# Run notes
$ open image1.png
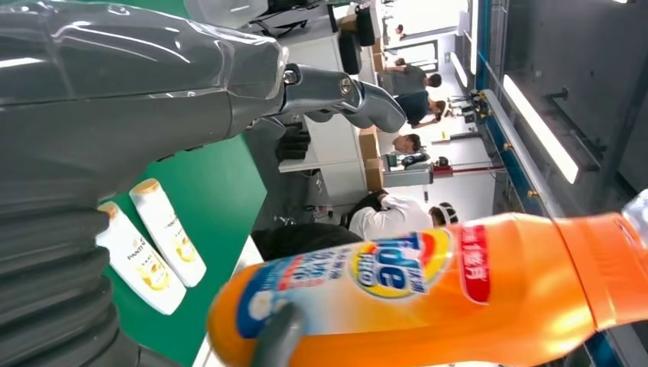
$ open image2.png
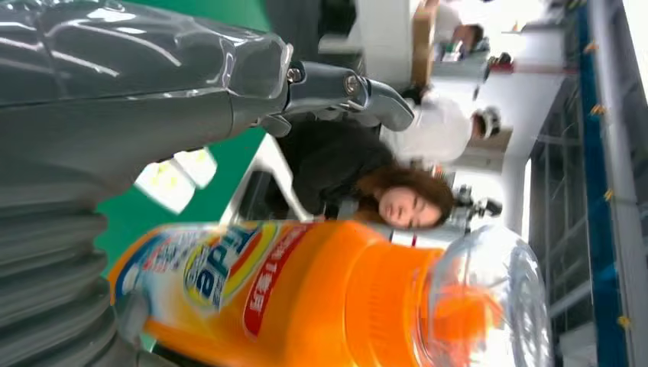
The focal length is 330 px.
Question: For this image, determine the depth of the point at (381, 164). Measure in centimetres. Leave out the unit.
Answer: 96

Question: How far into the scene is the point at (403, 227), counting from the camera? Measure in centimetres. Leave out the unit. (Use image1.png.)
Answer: 223

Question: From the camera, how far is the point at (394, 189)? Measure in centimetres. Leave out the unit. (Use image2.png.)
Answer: 99

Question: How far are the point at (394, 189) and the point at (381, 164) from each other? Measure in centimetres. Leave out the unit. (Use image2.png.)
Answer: 9

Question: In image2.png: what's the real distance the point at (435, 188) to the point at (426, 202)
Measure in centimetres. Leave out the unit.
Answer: 5

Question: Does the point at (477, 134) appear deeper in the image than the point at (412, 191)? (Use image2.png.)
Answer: yes

